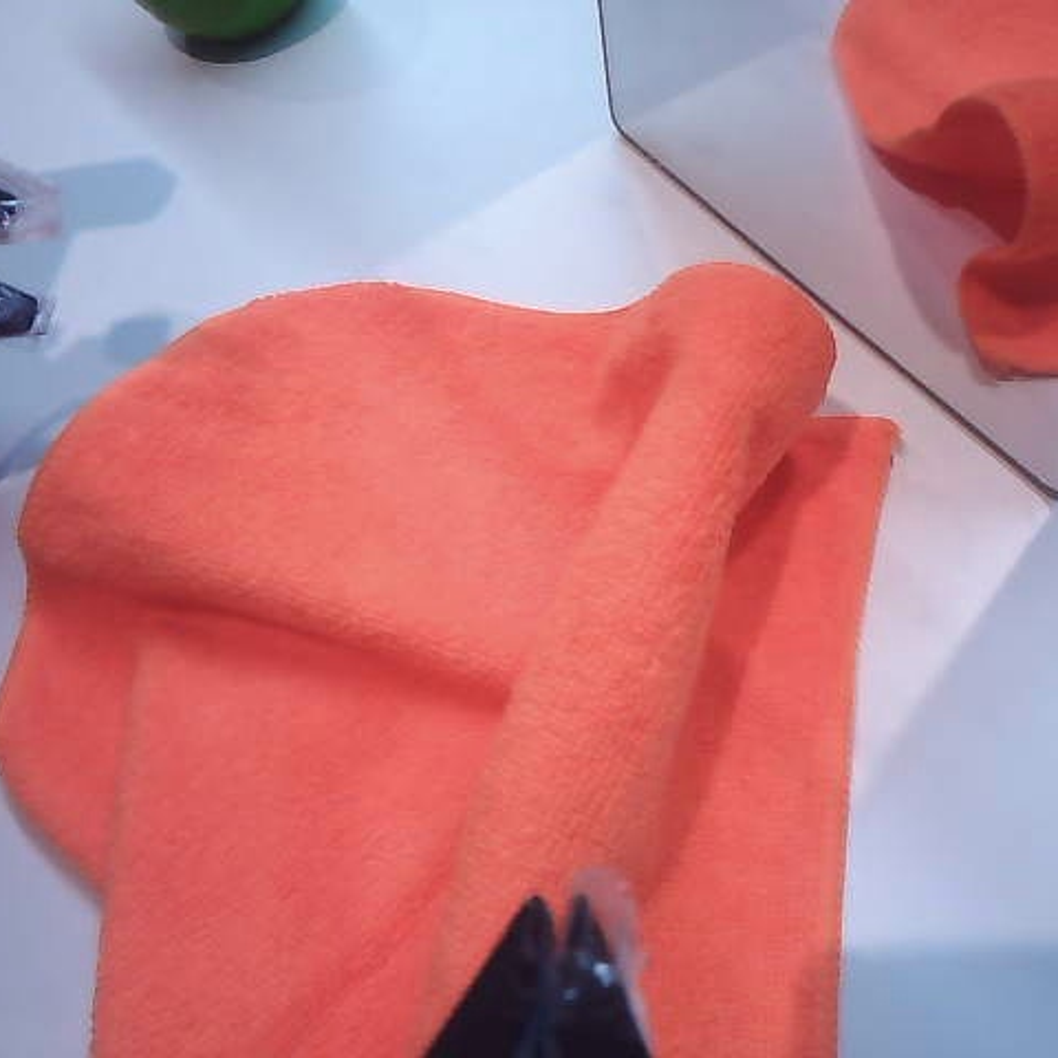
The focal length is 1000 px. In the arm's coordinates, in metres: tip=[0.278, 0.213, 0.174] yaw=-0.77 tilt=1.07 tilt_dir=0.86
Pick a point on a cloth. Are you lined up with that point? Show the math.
Cloth: pixel (439, 605)
Going straight down, the gripper lands at: (685, 1017)
Gap right in the image ~ -0.061 m
Gap up in the image ~ 0.090 m
Image right, in the arm's axes = (cos(yaw), sin(yaw)) = (cos(-0.77), sin(-0.77)) = (0.718, -0.696)
Image up, in the arm's axes = (-sin(yaw), cos(yaw)) = (0.696, 0.718)
Move = gap right * image right + gap up * image up = -0.061 * (0.718, -0.696) + 0.090 * (0.696, 0.718) = (0.019, 0.107) m
Target = tip + move = (0.278, 0.213) + (0.019, 0.107) = (0.297, 0.320) m
Distance to move = sqrt(0.019**2 + 0.107**2) = 0.109 m
Lined up (within 0.02 m)? 0.109 >= 0.02, so no
